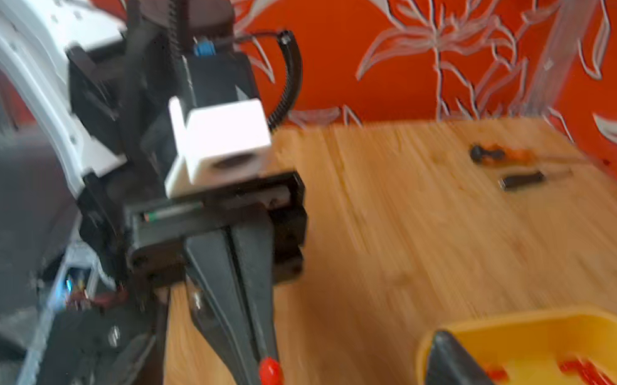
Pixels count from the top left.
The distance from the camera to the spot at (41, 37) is 35 cm.
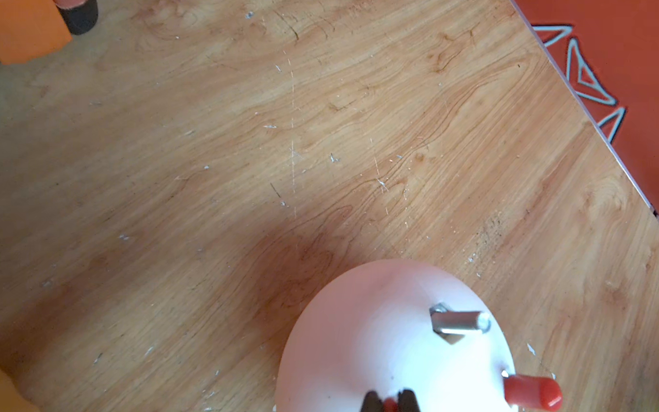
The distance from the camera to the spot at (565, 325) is 28 cm.
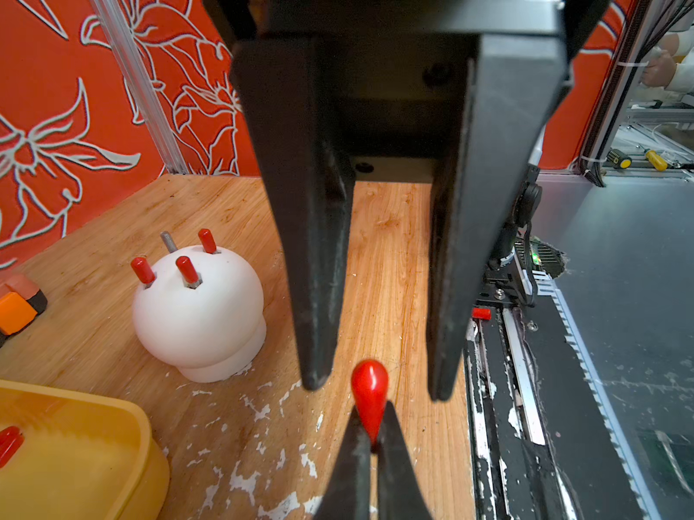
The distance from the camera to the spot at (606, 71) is 50 cm.
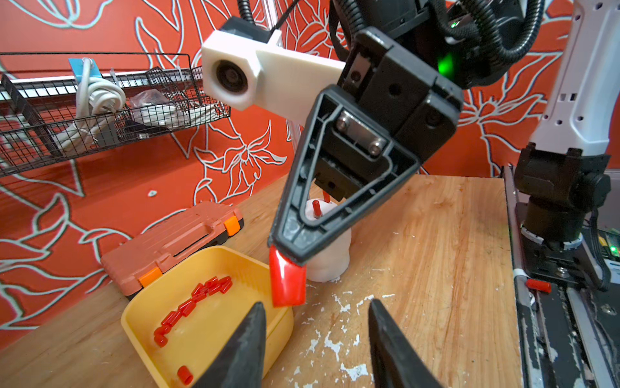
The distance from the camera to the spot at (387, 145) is 12 cm.
